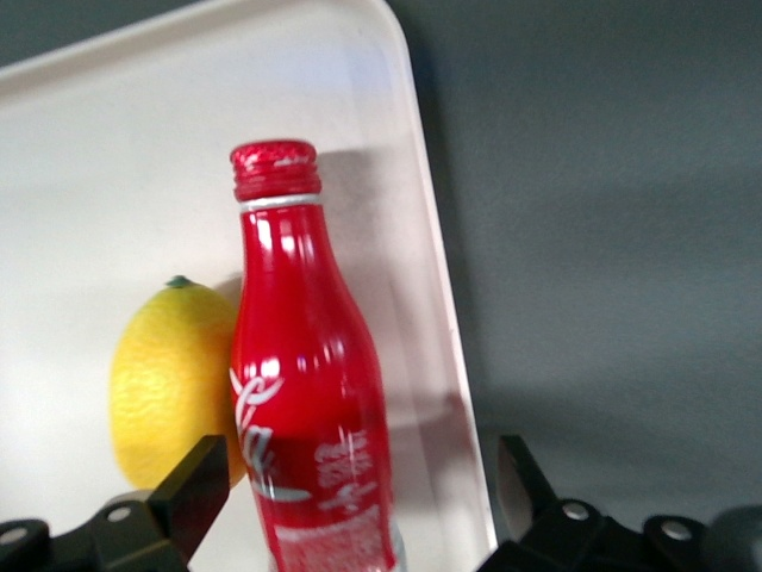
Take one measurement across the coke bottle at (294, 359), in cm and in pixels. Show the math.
Real size ~ 4.9 cm
Opposite edges: (230, 367), (376, 351)
Size in pixels = sqrt((376 - 230)**2 + (367 - 351)**2) = 147 px
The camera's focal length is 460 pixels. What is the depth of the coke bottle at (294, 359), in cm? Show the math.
Depth = focal length * real size / size in pixels = 460 * 4.9 / 147 = 15.3 cm
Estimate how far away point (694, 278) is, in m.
0.169
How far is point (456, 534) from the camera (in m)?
0.195
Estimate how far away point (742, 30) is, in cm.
15.5
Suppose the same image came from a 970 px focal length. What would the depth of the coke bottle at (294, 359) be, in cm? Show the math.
Depth = focal length * real size / size in pixels = 970 * 4.9 / 147 = 32.3 cm
